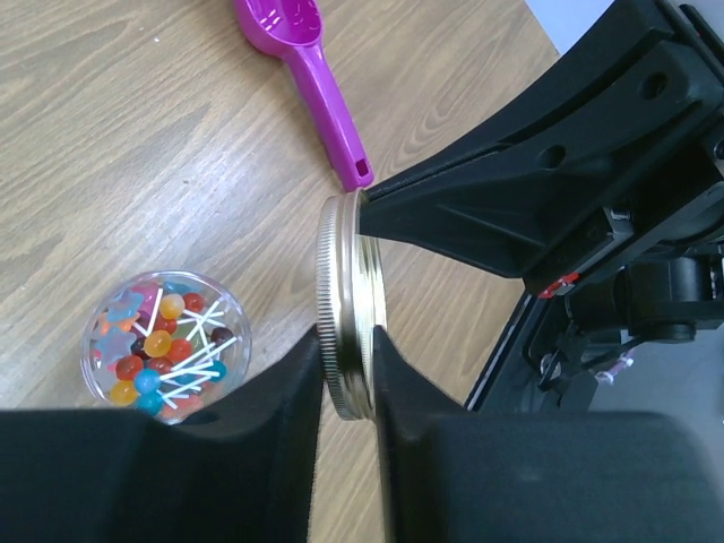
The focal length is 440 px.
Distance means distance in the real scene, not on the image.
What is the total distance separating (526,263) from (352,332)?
9.9 cm

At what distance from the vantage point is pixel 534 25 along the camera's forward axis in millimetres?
552

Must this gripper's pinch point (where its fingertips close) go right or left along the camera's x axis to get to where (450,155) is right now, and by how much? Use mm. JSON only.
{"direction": "right", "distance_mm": 39}

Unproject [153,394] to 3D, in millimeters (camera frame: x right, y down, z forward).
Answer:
(-117, 65, 243)

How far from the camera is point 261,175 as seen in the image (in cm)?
33.2

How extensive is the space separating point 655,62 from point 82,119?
0.998ft

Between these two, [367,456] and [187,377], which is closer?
[187,377]

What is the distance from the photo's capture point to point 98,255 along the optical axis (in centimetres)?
27.0

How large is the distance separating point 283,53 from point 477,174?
233 mm

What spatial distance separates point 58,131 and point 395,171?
252mm

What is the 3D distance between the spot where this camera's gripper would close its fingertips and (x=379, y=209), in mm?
52

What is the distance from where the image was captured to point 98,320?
0.248 metres

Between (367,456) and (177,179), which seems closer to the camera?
(177,179)

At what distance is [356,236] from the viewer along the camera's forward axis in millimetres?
139

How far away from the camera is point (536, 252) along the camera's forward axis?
18.3 centimetres

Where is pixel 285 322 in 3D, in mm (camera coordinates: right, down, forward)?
(-58, 34, 324)

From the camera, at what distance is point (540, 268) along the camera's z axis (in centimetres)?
18.8

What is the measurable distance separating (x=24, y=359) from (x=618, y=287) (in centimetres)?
46.7

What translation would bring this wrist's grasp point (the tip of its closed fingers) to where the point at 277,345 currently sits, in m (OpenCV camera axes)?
(-0.056, 0.031, 0.169)

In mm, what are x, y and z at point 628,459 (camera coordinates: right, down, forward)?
(19, 13, 31)

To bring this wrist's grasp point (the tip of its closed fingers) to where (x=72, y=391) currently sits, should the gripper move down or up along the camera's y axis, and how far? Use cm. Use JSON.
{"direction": "down", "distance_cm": 4.8}

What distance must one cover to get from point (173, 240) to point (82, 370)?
0.312ft

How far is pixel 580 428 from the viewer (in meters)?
0.032

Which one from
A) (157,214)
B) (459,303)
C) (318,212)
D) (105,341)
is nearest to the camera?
(105,341)

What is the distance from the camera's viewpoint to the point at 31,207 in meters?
0.256

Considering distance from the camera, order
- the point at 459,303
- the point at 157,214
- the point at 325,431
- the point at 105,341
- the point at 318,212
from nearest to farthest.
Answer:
the point at 105,341, the point at 157,214, the point at 325,431, the point at 318,212, the point at 459,303

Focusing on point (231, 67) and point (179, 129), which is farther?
point (231, 67)
